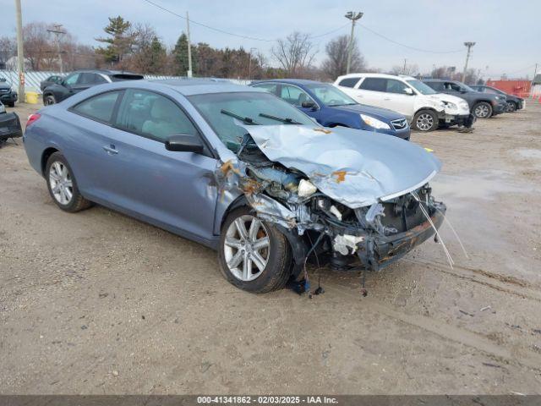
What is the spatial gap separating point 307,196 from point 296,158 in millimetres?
340

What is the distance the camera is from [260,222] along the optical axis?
3.24m

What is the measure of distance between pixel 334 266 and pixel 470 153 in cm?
903

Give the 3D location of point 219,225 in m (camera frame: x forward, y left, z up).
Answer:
(3.56, 0.43, -0.19)

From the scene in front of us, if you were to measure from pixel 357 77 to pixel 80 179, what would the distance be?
460 inches

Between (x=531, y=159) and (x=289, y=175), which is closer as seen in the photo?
(x=289, y=175)

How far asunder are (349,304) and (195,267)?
1432 millimetres

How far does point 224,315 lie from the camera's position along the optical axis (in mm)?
3199

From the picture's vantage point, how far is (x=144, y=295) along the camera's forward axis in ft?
11.3

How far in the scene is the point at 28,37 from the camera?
223 ft

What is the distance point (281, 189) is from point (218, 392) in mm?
1406

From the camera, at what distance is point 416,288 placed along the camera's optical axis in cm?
365

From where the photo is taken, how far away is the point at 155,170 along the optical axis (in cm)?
387

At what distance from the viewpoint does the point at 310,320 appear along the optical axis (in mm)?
3150

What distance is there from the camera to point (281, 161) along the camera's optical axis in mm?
3156

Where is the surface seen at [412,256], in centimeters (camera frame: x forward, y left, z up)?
(428, -143, -54)

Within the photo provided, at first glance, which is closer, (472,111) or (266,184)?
(266,184)

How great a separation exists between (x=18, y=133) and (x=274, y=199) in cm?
813

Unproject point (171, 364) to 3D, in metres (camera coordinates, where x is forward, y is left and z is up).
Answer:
(2.67, 0.62, -1.01)

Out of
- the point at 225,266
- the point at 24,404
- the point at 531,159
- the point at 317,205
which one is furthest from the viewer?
the point at 531,159

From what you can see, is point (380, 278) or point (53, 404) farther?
point (380, 278)

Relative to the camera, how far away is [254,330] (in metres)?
3.03

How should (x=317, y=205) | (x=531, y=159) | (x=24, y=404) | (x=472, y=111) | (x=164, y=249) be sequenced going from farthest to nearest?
(x=472, y=111) → (x=531, y=159) → (x=164, y=249) → (x=317, y=205) → (x=24, y=404)
